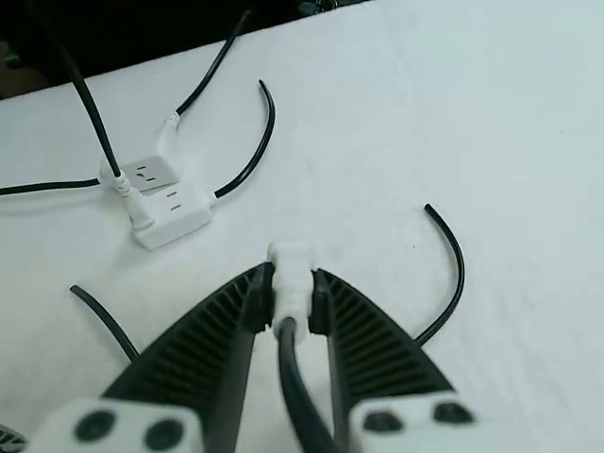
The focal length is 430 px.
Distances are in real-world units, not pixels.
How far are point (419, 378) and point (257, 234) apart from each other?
195 millimetres

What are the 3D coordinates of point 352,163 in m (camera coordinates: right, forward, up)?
(0.037, 0.287, 0.038)

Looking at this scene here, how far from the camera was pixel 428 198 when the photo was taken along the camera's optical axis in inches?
10.26

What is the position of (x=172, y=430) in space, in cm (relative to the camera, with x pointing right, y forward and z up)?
(-2.1, 7.2, -3.5)

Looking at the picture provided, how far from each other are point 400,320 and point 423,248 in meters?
0.044

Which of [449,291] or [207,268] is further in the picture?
[207,268]

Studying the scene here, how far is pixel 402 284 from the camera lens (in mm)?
236

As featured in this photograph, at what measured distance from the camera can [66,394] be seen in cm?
24.5

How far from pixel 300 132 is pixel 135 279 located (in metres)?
0.152

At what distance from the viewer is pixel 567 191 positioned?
0.245 meters

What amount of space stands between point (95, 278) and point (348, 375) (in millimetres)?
240

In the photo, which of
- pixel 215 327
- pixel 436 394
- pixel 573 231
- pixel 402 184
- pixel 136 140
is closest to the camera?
pixel 436 394

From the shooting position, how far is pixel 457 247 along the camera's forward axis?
236 millimetres

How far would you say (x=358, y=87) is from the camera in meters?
0.324

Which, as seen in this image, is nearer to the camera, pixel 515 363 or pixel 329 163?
pixel 515 363

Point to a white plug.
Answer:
(291, 267)

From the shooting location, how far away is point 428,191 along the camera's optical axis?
0.864 feet

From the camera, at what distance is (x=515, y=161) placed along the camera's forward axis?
0.262 metres
